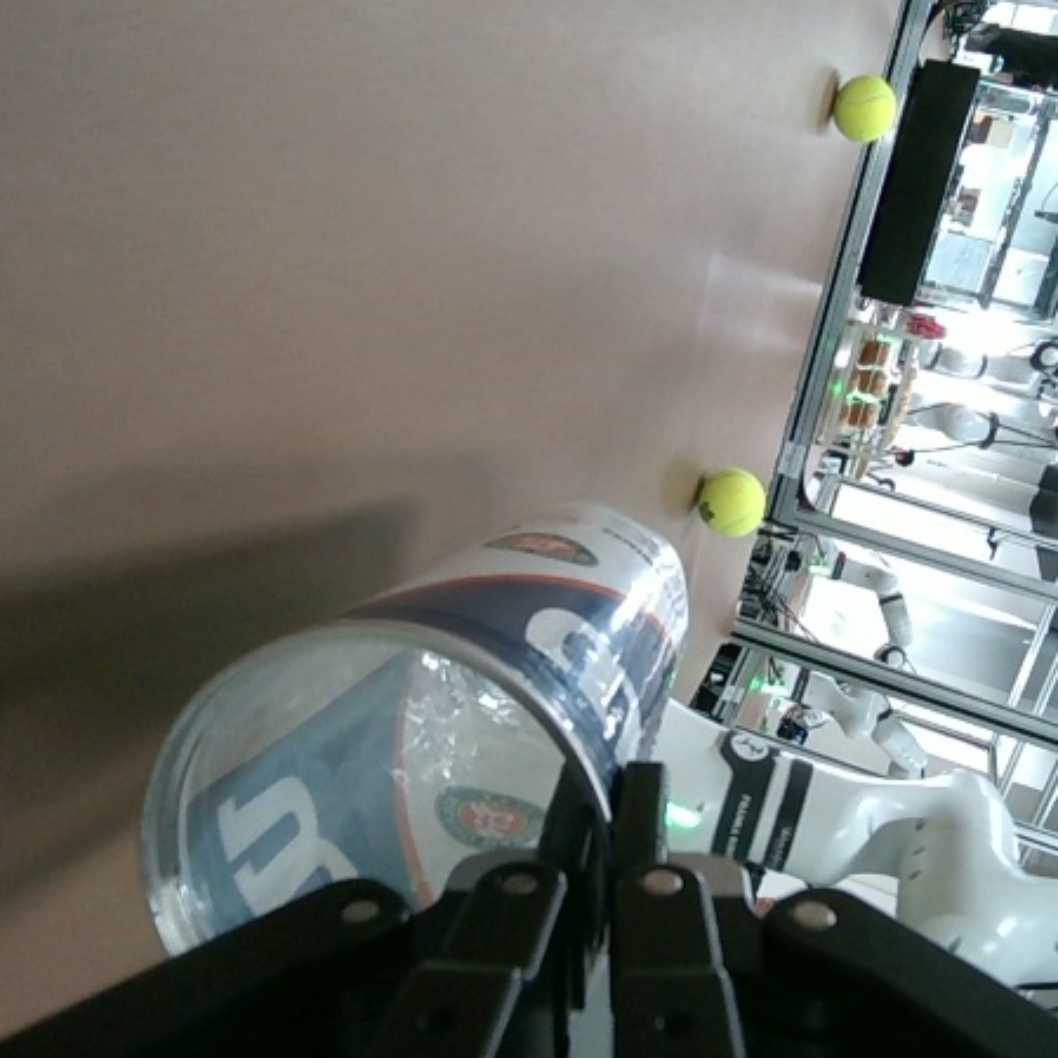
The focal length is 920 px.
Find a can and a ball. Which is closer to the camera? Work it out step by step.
Can: pixel (392, 741), depth ~ 19.9 cm
Ball: pixel (734, 498), depth ~ 89.4 cm
Comparison: 19.9 < 89.4
Closer to the camera: can
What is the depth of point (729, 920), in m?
0.120
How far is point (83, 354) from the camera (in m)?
0.177
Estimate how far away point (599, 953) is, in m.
0.142
